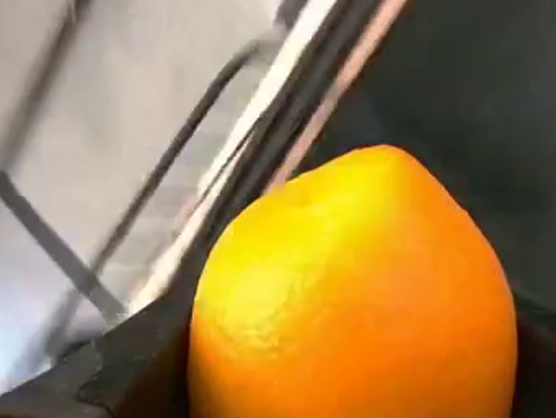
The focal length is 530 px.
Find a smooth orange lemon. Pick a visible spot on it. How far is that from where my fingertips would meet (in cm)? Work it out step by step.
Where the fingertips would meet: at (339, 300), depth ~ 11.0 cm
Smooth orange lemon: at (351, 317), depth ~ 7.2 cm
Ahead = object depth - fingertip depth = 7.2 - 11.0 = -3.8 cm
Right of the fingertips ~ -0.2 cm
Down from the fingertips ~ -0.4 cm
Total distance = sqrt(ahead**2 + right**2 + down**2) = sqrt((-3.8)**2 + (-0.2)**2 + (-0.4)**2) = 3.8 cm
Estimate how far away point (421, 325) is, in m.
0.073
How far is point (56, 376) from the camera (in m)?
0.065
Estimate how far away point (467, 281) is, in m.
0.077
